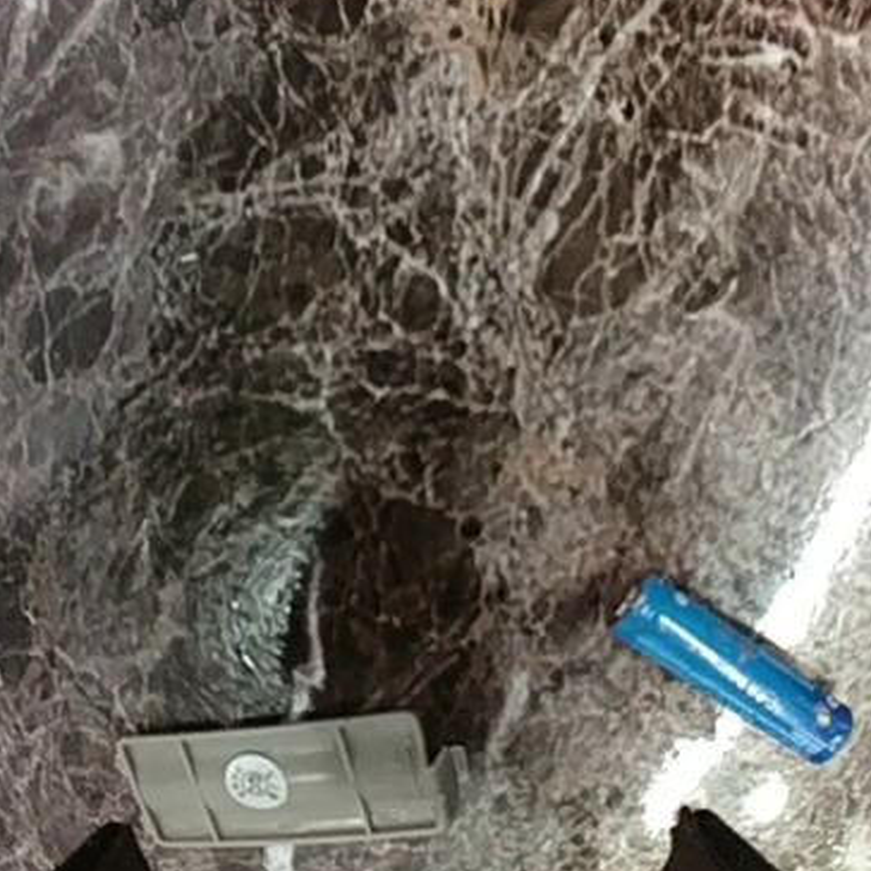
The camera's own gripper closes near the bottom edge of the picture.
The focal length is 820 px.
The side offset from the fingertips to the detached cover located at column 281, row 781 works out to 2.1 cm to the left.
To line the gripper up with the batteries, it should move 4.6 cm to the right and 1.3 cm up.
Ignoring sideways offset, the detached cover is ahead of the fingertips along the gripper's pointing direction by 3.1 cm.
